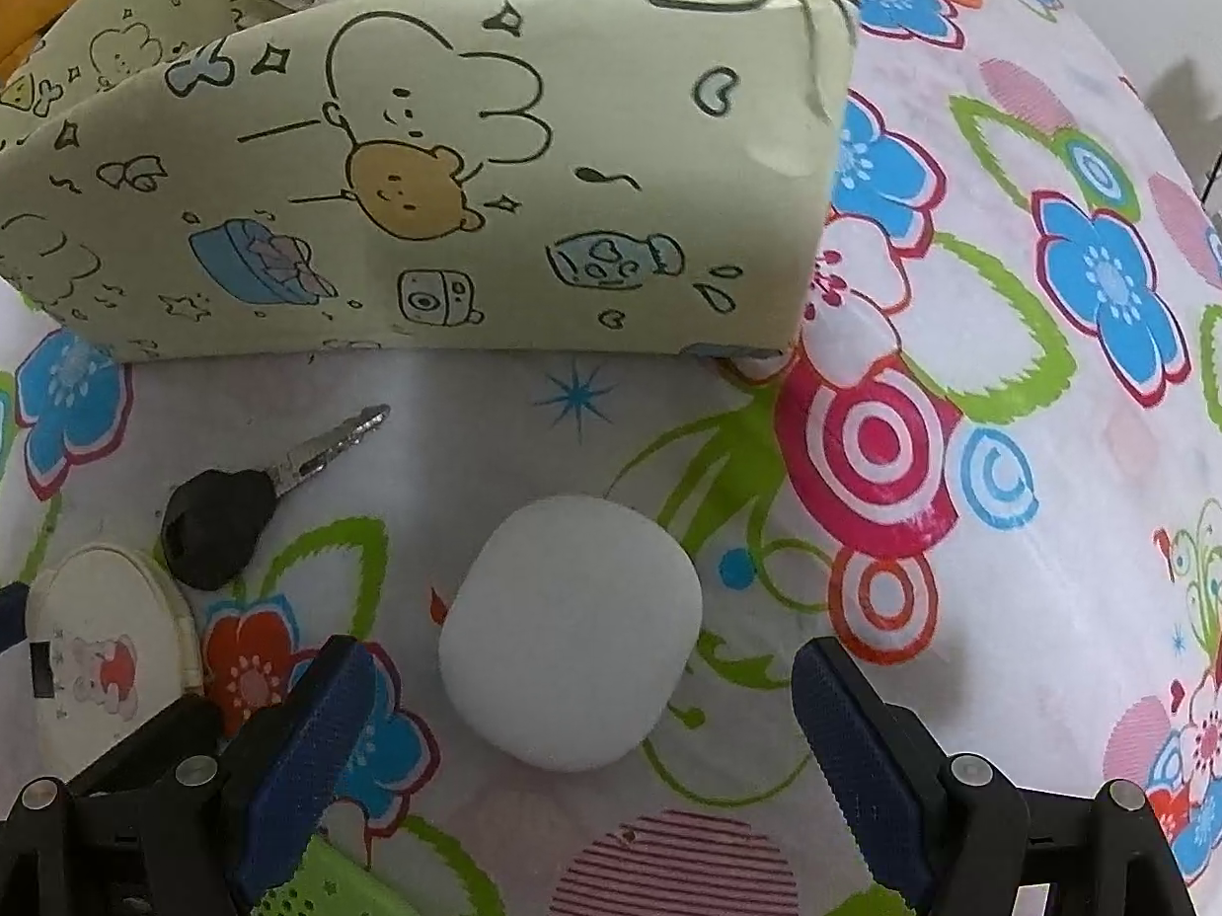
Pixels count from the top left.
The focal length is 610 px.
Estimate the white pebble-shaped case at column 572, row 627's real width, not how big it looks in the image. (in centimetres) About 4.7 centimetres.
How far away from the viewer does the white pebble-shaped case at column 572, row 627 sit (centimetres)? About 11.5 centimetres.
